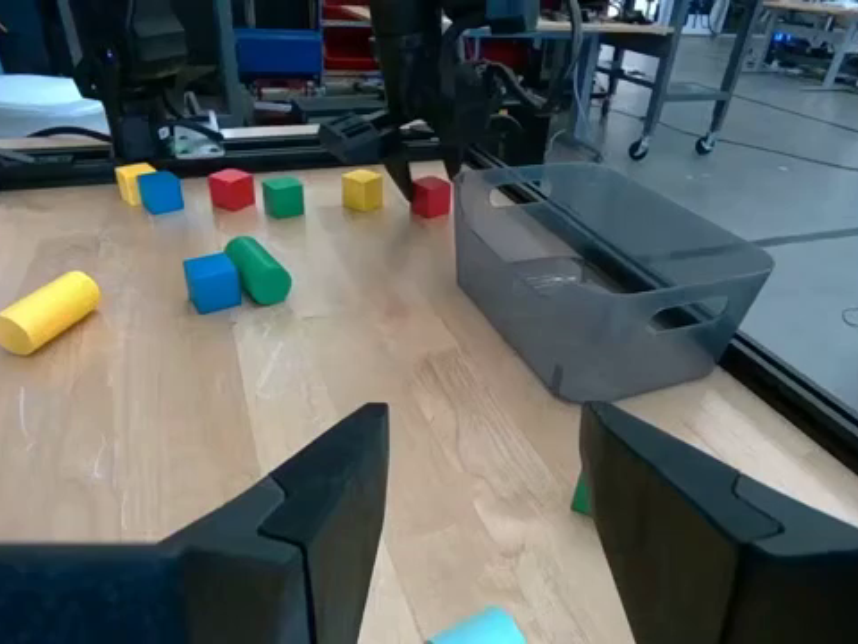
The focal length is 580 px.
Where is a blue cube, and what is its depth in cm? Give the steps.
Position in the image: (210, 271)
Endpoints: (207, 257), (217, 308)
Apparent span = √((217 - 207)² + (308 - 257)²) = 52 px
Physical span ≈ 3.6 cm
Distance = focal length · physical span / apparent span = 580 · 3.6 / 52 = 40.2 cm
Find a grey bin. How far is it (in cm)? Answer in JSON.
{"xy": [608, 258], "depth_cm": 47.8}
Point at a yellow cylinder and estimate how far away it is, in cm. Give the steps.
Position in the image: (43, 313)
Endpoints: (32, 293), (59, 333)
Apparent span = √((59 - 32)² + (333 - 293)²) = 48 px
Physical span ≈ 3.0 cm
Distance = focal length · physical span / apparent span = 580 · 3.0 / 48 = 36.2 cm
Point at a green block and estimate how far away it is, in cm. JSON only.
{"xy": [281, 188], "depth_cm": 53.9}
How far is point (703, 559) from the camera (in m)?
0.065
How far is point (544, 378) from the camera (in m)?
0.360
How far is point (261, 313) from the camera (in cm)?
41.2
